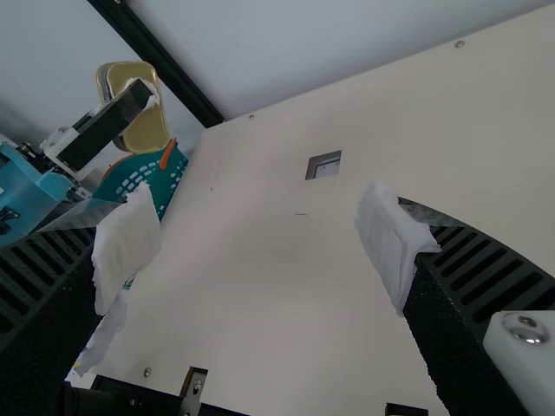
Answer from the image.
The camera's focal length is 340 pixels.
### What is the distance between pixel (346, 282) and pixel (484, 267), measured point to point? In centimeters, please. No need to be exact.
37

### What's the z-distance of pixel (434, 63) from the camera? In centimeters, please. No need to be exact.
56

### how far between pixel (385, 298) and pixel (185, 88)
In centimeters, please. No need to be exact.
66

